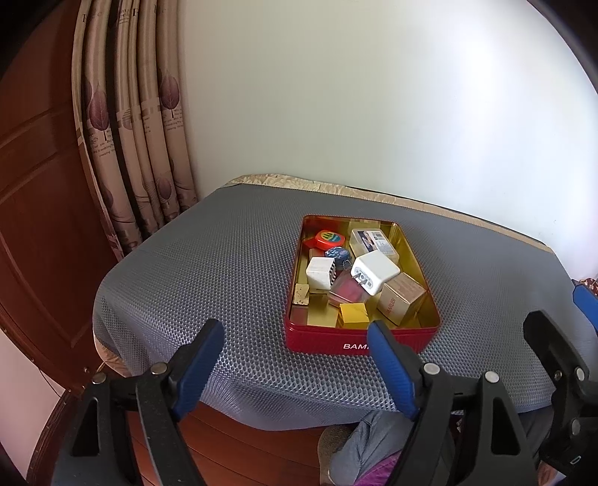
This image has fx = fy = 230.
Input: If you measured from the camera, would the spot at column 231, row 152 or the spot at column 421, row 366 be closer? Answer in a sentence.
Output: Comparing the spot at column 231, row 152 and the spot at column 421, row 366, the smaller distance from the camera belongs to the spot at column 421, row 366.
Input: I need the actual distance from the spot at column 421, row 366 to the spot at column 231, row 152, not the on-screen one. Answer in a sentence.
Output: Measured point to point, the spot at column 421, row 366 and the spot at column 231, row 152 are 92.3 centimetres apart.
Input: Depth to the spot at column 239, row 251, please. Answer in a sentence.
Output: From the viewpoint of this photo, the spot at column 239, row 251 is 45.2 centimetres away.
